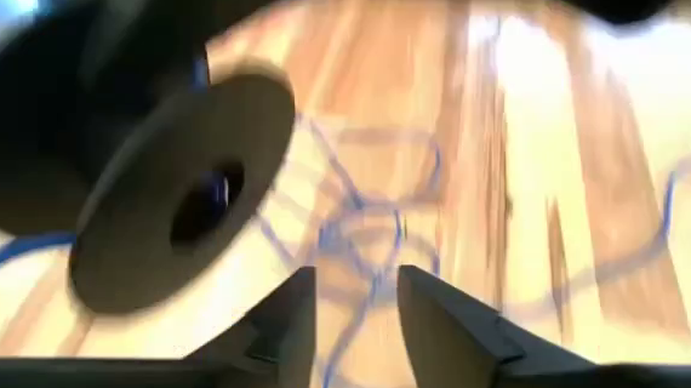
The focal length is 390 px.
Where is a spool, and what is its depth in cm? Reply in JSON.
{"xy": [135, 160], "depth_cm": 6.3}
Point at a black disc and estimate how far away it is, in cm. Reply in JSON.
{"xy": [183, 184], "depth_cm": 7.5}
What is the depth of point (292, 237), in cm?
27.0
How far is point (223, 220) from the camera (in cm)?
9.3
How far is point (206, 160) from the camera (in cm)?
7.7
